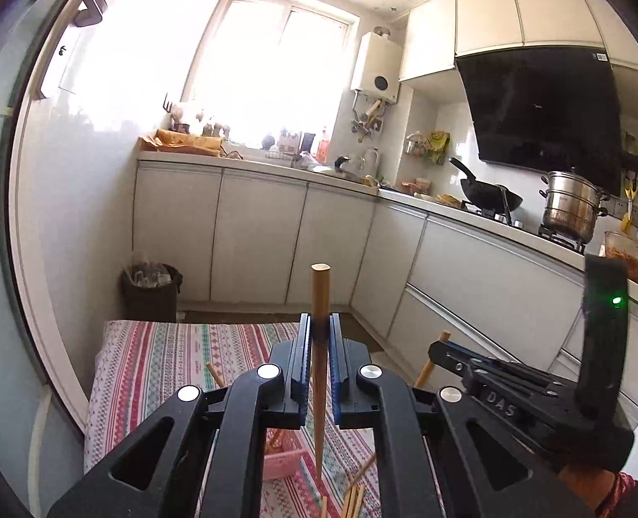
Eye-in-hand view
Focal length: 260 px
Checking: how far is the surface at 226,133 from my camera right now? (Unit: m)
1.51 m
Find the real distance, not the image one, between the surface at 293,129 and the surface at 377,131. (Unit: m)
0.66 m
please estimate depth for the surface at 377,131
(Unit: m)
1.78 m
